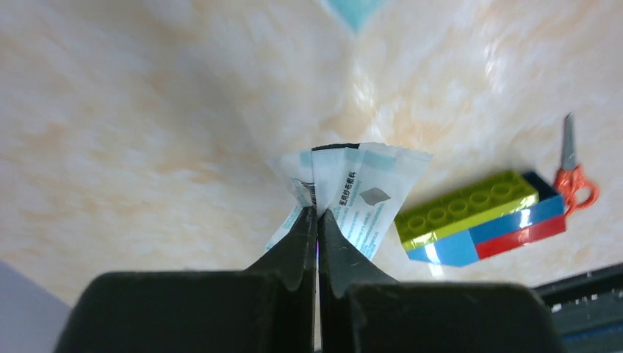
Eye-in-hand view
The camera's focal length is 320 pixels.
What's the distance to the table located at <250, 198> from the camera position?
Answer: It's 246 millimetres away.
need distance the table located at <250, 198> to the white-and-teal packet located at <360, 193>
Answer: Looks like 134 millimetres.
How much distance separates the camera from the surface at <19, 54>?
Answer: Close to 186 millimetres.
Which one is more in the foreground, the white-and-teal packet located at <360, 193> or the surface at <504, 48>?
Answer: The white-and-teal packet located at <360, 193> is in front.
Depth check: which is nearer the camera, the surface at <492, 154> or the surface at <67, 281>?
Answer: It looks like the surface at <492, 154> is nearer.
